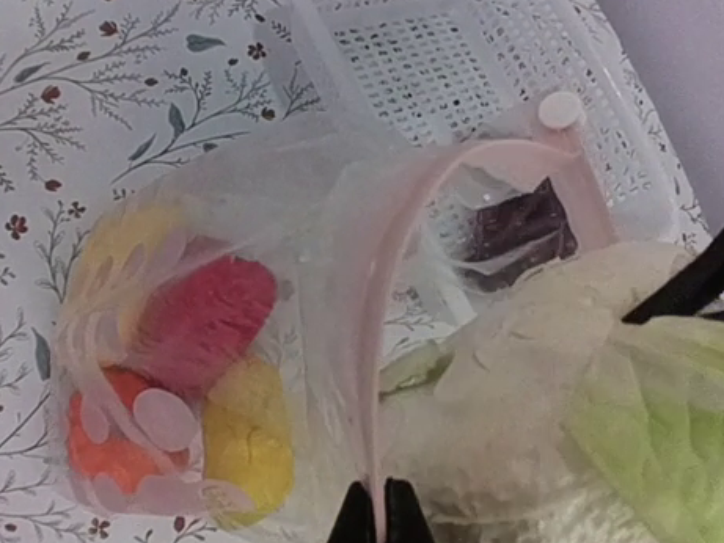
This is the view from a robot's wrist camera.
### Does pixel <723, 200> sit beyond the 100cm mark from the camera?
no

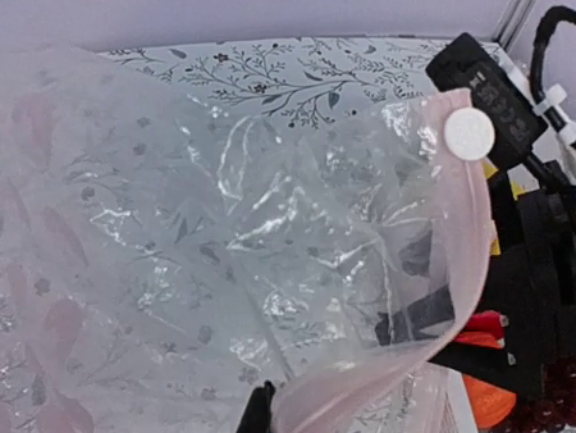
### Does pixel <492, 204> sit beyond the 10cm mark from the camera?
yes

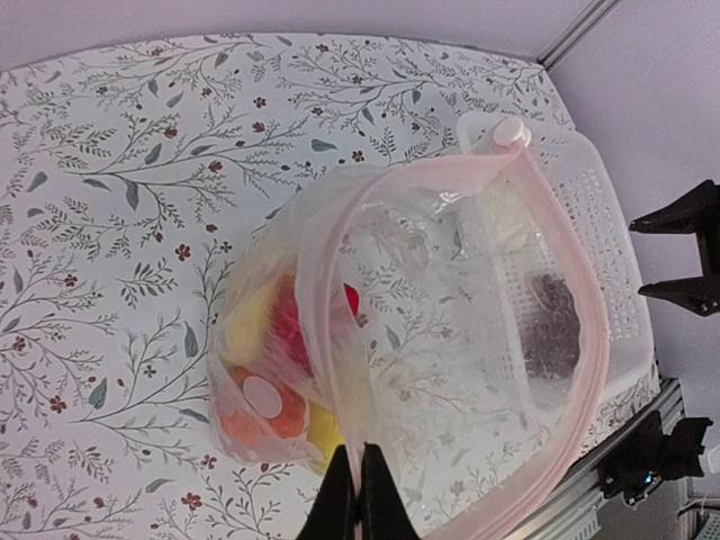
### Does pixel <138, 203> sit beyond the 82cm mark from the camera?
no

